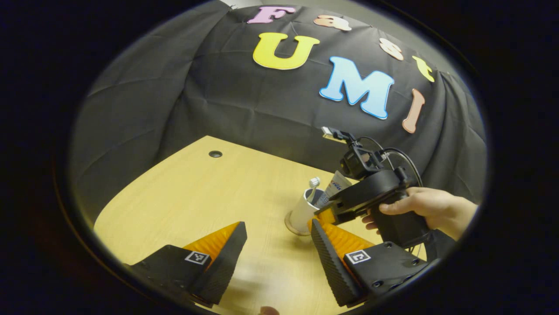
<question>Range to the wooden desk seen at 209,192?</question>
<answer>Approx. 345 mm</answer>
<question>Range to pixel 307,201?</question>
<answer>Approx. 278 mm</answer>
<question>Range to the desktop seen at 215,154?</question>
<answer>Approx. 540 mm</answer>
